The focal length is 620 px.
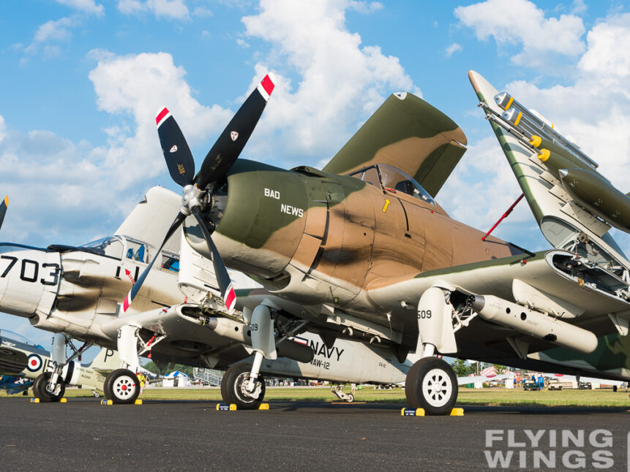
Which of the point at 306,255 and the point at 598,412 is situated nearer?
the point at 306,255

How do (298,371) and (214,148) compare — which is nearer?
(214,148)

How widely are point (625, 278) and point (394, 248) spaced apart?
3.73m

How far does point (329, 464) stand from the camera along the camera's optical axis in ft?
13.4

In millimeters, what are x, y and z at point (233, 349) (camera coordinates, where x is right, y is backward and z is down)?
(-2400, -18113, 3330)

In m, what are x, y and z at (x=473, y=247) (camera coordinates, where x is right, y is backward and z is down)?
(3.00, -11.73, 0.21)

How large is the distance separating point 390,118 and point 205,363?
917 centimetres

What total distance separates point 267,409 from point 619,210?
7.18m

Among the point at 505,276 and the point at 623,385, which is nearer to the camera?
the point at 505,276

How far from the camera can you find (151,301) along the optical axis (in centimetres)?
1824

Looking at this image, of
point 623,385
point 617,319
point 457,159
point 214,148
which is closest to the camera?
point 214,148

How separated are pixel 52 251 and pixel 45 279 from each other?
0.93 metres

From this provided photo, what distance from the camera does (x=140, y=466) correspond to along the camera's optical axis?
3972 mm

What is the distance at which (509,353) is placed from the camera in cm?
1267

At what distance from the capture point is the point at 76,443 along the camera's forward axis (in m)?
5.44

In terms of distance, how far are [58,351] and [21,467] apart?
17004 millimetres

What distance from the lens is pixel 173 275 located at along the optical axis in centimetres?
1887

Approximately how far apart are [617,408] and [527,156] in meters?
7.65

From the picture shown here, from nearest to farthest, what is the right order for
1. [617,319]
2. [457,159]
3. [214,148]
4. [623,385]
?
[214,148], [617,319], [457,159], [623,385]

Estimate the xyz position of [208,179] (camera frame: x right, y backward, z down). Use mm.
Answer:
(-1569, -9155, -839)

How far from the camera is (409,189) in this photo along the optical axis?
11376 millimetres

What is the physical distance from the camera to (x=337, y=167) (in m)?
16.0

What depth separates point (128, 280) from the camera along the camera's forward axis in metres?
18.4
